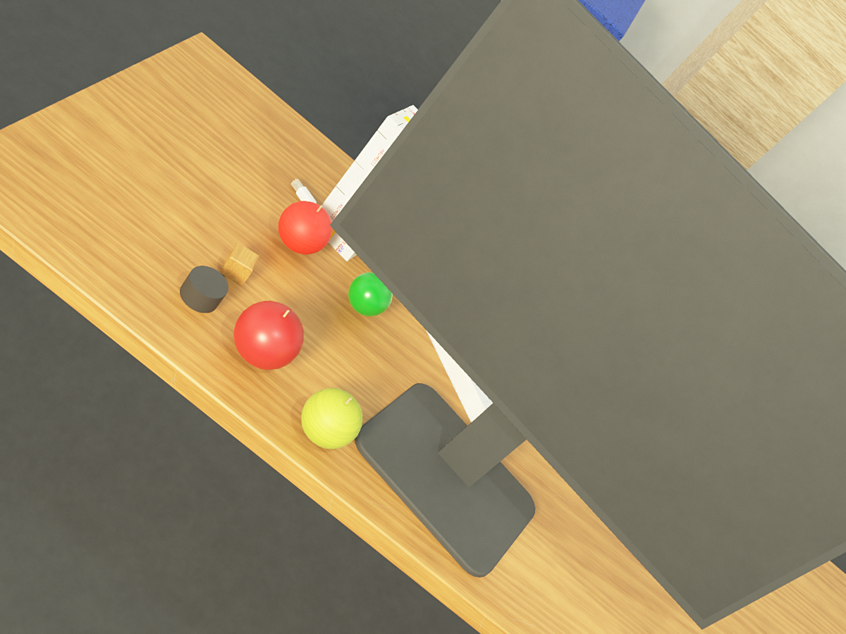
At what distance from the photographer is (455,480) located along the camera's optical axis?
3.642 feet

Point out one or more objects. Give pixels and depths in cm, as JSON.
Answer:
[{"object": "cube", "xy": [239, 264], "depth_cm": 109.7}, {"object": "plug", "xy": [302, 191], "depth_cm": 128.1}]

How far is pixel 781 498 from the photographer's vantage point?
913 millimetres

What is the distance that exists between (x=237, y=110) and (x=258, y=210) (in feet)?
0.642

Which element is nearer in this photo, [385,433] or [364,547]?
[385,433]

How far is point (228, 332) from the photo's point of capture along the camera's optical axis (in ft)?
3.481

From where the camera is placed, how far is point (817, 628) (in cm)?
137.3

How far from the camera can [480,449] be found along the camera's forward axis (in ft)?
3.568

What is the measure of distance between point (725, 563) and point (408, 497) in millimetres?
343

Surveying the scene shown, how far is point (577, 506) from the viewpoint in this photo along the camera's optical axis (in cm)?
122.7

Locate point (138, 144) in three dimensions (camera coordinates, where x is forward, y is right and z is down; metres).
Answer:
(1.167, -0.354, -0.215)

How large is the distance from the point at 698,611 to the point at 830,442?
25.4 centimetres

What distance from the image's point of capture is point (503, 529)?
1105 mm

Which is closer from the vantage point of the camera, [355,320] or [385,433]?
[385,433]

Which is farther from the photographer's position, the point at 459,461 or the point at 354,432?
the point at 459,461

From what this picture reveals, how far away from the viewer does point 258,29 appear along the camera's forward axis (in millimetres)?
2858

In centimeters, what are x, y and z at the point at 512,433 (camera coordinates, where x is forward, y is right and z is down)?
(105.8, 10.1, 13.2)

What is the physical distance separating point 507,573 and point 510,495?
0.104m
